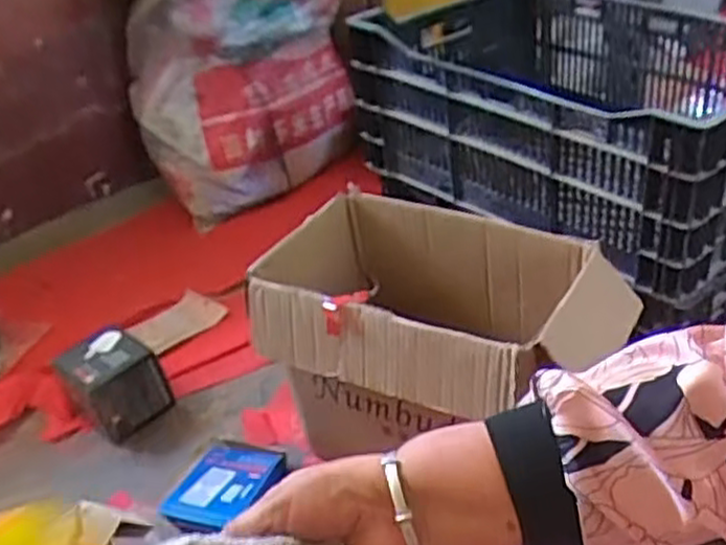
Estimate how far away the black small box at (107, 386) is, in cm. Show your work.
Edge pixels: (87, 338), (145, 426)
Actual span ≈ 15.7 cm
Span in the image = sqrt((145 - 87)^2 + (426 - 338)^2) = 105 px
Focal length ≈ 780 px
Distance = focal length * actual span / span in the image = 780 * 15.7 / 105 = 116.6 cm
